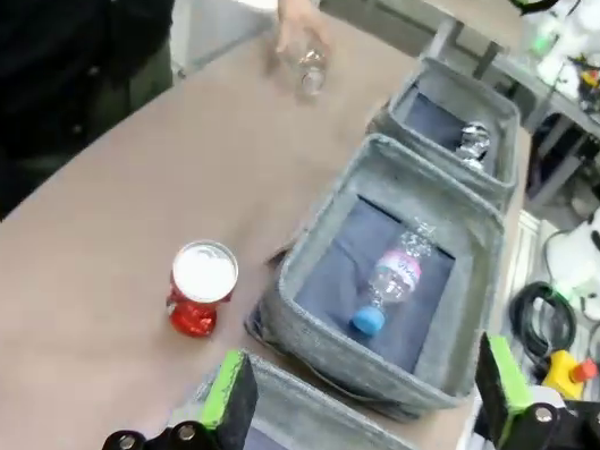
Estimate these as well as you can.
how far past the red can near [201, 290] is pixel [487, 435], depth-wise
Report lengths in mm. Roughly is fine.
233 millimetres.
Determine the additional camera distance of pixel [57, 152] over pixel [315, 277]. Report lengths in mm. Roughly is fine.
75 millimetres.
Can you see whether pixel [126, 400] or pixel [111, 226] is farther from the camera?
Pixel [111, 226].
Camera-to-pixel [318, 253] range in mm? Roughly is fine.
484 millimetres.
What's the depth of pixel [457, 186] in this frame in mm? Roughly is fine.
509 millimetres.
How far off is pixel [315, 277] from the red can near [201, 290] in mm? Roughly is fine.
185 millimetres.
